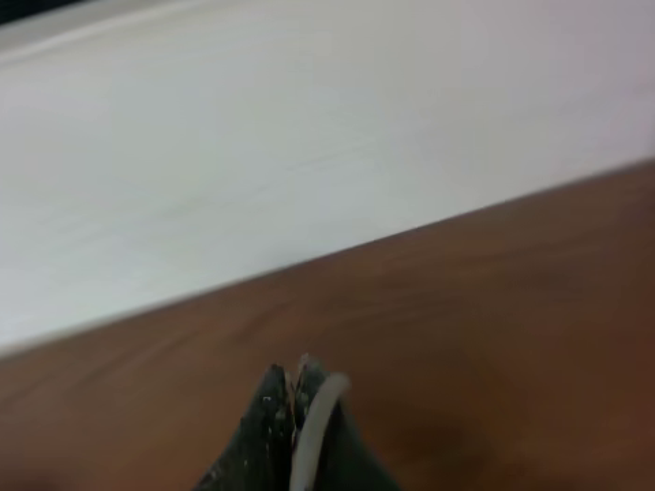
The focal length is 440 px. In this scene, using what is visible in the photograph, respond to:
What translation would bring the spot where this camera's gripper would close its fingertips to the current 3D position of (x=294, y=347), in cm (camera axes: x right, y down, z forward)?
(-3.1, 8.8, 43.8)

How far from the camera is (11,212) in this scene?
49.1 centimetres

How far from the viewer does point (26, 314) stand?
0.584 metres

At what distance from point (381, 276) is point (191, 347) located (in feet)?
0.865

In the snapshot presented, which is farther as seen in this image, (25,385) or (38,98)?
(25,385)

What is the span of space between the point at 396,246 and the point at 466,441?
27.9 centimetres

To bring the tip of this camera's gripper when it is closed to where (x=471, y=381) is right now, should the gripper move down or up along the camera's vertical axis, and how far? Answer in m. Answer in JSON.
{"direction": "down", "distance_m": 0.106}

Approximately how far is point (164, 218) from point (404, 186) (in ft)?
1.044

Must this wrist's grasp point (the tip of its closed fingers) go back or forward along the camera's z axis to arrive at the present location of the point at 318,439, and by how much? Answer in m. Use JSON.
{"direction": "back", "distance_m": 0.027}

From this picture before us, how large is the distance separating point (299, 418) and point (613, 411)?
18.45 inches

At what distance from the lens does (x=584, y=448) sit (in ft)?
1.365

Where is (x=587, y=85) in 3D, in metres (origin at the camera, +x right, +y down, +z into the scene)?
(0.318, -0.198, 0.576)

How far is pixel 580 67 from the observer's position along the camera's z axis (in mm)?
558

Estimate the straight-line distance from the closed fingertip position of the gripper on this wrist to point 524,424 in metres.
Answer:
0.416

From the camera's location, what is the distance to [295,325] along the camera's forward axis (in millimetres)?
557

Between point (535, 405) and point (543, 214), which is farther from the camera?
point (543, 214)

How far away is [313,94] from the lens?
1.631 ft

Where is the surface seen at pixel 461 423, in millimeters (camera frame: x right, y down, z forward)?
(129, 173, 443)

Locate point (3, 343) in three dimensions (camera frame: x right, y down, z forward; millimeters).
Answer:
(-471, 142, 596)

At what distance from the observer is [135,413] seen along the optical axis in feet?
1.610

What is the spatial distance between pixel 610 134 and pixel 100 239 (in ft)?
2.274

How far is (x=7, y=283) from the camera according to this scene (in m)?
0.546

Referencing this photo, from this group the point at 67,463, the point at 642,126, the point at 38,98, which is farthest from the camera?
the point at 642,126

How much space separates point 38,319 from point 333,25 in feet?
1.818

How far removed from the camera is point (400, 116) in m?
0.540

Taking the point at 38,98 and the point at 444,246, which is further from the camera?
the point at 444,246

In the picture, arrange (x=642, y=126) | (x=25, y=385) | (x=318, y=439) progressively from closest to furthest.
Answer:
(x=318, y=439) < (x=25, y=385) < (x=642, y=126)
